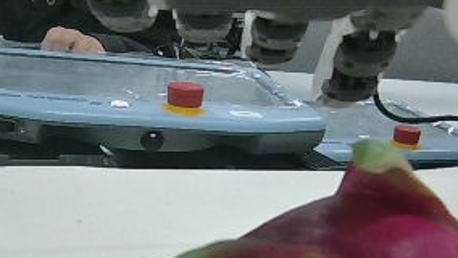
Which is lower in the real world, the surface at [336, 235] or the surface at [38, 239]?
the surface at [38, 239]

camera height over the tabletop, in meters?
0.170 m

